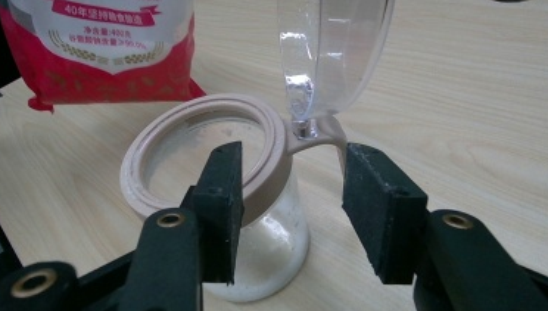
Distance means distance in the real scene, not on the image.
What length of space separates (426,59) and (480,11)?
0.112 m

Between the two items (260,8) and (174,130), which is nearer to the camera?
(174,130)

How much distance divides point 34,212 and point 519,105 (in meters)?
0.408

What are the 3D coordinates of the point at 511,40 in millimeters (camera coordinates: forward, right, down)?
(305, 226, -109)

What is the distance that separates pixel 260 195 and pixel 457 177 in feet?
0.509

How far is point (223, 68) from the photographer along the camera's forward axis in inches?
14.68

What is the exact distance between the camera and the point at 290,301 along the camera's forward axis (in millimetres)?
183

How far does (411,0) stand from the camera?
1.307ft

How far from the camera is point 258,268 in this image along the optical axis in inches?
7.35

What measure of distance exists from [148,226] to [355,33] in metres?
0.069

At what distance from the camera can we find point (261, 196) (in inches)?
5.08

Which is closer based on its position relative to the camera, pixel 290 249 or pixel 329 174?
pixel 290 249

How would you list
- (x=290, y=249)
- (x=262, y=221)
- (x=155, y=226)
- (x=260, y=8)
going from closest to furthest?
(x=155, y=226) < (x=262, y=221) < (x=290, y=249) < (x=260, y=8)

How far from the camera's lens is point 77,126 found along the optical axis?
0.353 metres

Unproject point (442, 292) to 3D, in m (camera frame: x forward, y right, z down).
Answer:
(0.067, 0.035, 0.028)

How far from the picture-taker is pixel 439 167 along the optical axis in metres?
0.224

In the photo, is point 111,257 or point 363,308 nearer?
point 363,308

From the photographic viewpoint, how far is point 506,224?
18.9 cm

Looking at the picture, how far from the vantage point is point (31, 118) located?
387 mm

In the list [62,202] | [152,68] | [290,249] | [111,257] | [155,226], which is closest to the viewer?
[155,226]

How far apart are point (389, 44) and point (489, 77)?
103 millimetres

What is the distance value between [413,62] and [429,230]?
0.282 m

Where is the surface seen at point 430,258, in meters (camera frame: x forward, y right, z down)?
(0.070, 0.034, 0.022)
